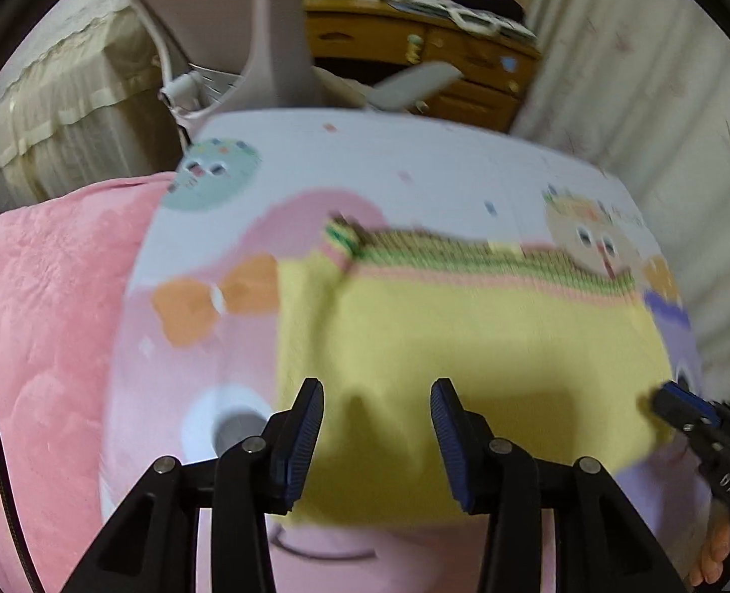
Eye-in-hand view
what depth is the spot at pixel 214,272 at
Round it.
22 centimetres
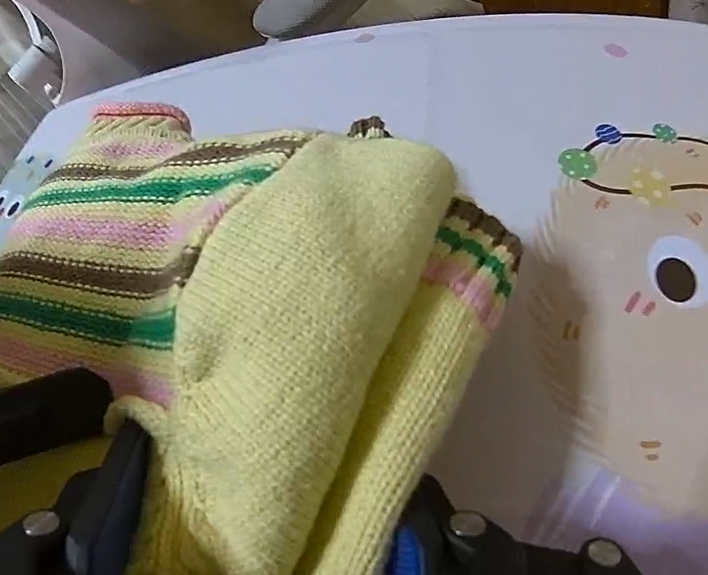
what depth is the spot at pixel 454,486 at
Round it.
14 centimetres
